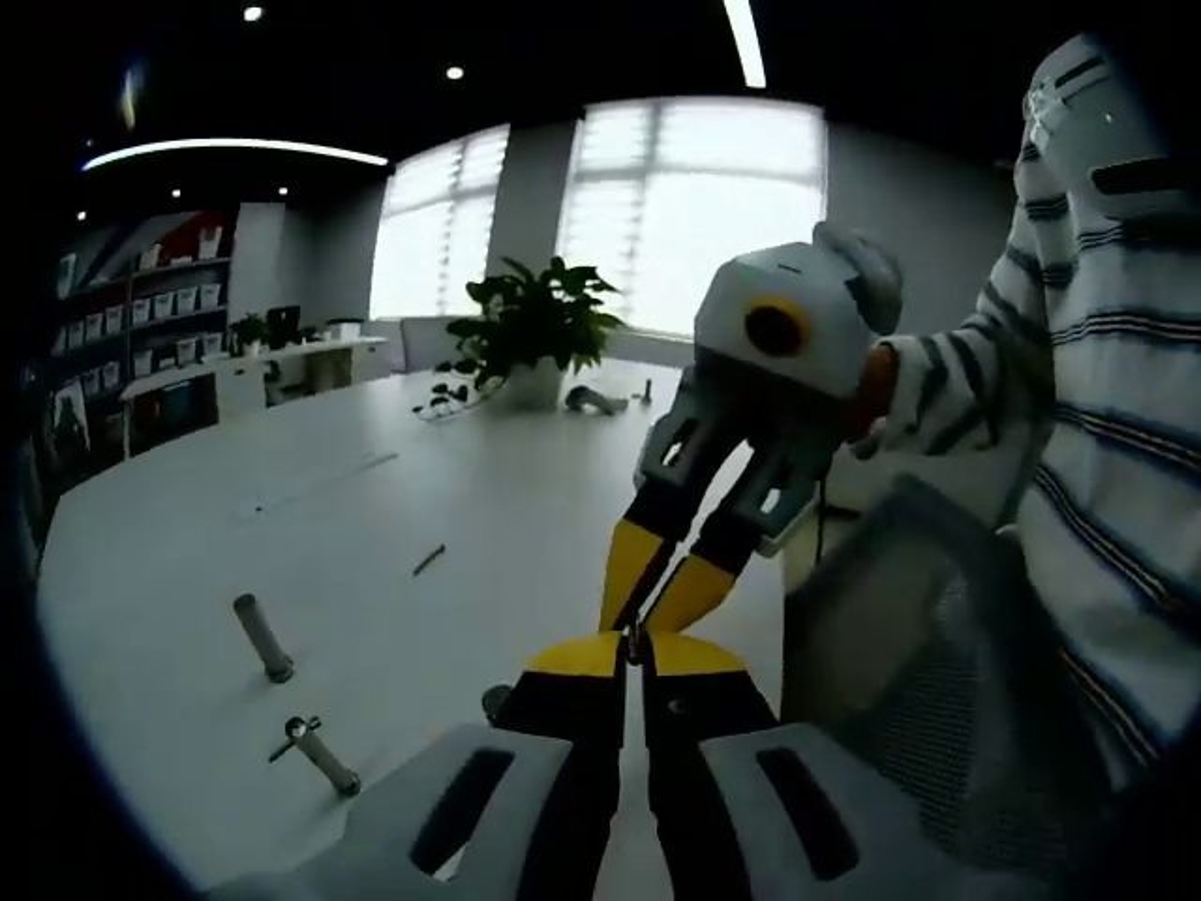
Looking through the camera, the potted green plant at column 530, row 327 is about 0.85m away.
